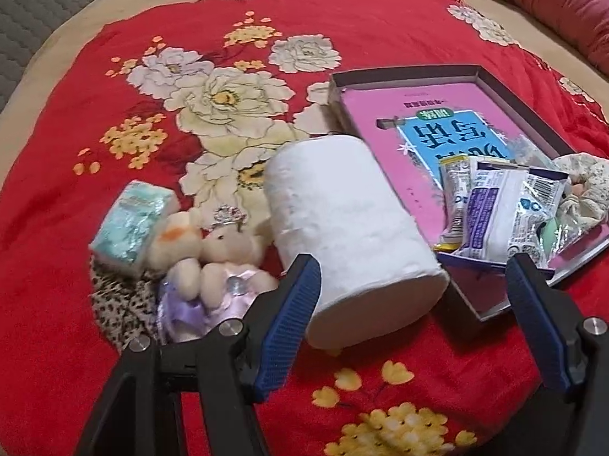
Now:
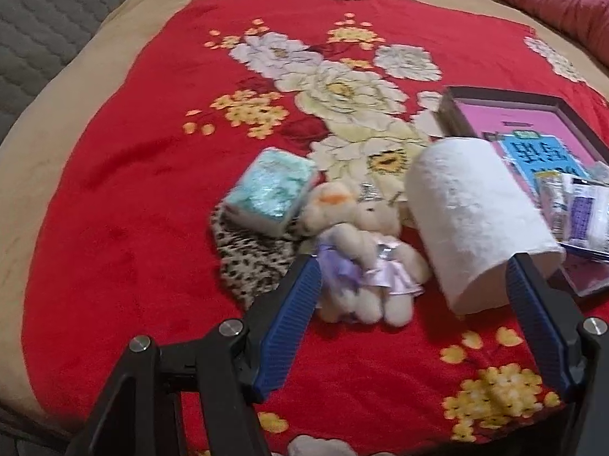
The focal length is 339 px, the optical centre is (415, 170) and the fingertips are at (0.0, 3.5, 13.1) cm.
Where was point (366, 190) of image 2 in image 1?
[225, 213]
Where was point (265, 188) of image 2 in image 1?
[119, 228]
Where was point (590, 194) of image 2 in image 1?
[495, 183]
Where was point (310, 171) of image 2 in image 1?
[165, 201]
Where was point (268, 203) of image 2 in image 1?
[120, 245]
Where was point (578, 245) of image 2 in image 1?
[473, 256]
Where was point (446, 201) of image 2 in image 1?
[284, 222]
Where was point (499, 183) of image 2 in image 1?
[350, 194]
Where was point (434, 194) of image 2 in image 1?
[277, 214]
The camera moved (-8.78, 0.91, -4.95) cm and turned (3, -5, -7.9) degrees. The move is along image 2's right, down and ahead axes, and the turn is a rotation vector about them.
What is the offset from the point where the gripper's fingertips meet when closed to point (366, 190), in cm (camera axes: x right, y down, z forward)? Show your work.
Same point in image 1: (225, 213)
Lens distortion: too large to triangulate
Depth by eye ≈ 30.5 cm
Right of the camera = (x - centre x) × depth / focal length = (366 - 415) × 30.5 / 339 = -4.4 cm
Down from the camera = (y - centre y) × depth / focal length = (190 - 170) × 30.5 / 339 = 1.8 cm
From the fingertips = (right, down, depth) - fingertips = (-4.4, 1.8, 30.5) - (0.0, 3.5, 13.1) = (-4.4, -1.7, 17.4) cm
Between the fingers? no
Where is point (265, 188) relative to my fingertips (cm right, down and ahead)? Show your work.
Same point in image 1: (119, 228)
Lens distortion: too large to triangulate
Depth by eye ≈ 23.6 cm
Right of the camera ≈ -11.2 cm
Down from the camera ≈ 1.3 cm
From the fingertips = (right, down, depth) - fingertips = (-11.2, 1.3, 23.6) - (0.0, 3.5, 13.1) = (-11.2, -2.2, 10.5) cm
Between the fingers? no
